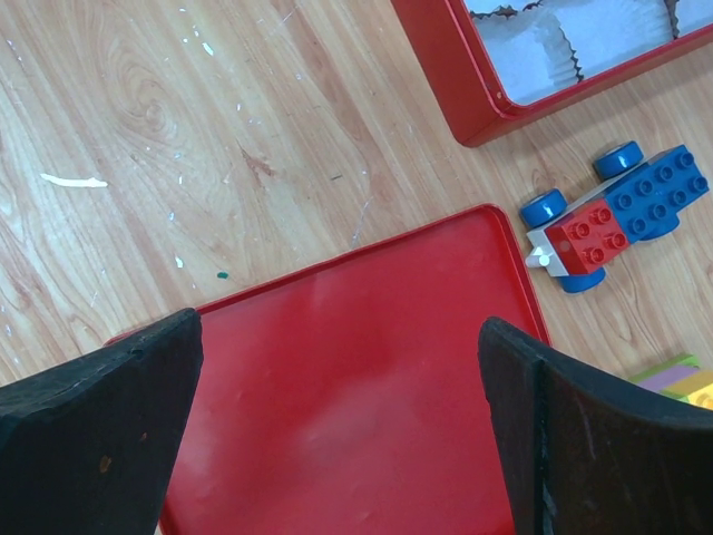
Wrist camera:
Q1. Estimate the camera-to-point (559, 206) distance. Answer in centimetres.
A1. 28.4

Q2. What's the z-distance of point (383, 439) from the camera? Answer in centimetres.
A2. 28.5

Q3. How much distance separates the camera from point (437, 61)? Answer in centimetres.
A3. 28.0

